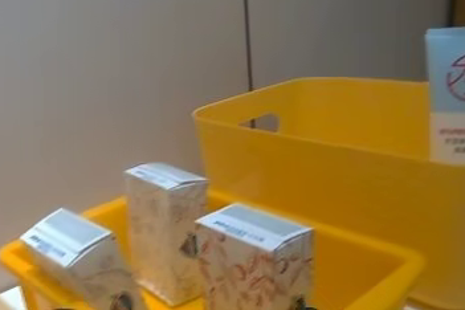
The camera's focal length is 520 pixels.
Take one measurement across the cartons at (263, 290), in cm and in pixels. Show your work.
Physical size ≈ 6.7 cm
Edge pixels: (203, 290), (310, 290)
Size in the image = 310 - 203 = 107 px
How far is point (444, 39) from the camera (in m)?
0.411
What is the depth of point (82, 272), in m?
0.301
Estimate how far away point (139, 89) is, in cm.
51.2
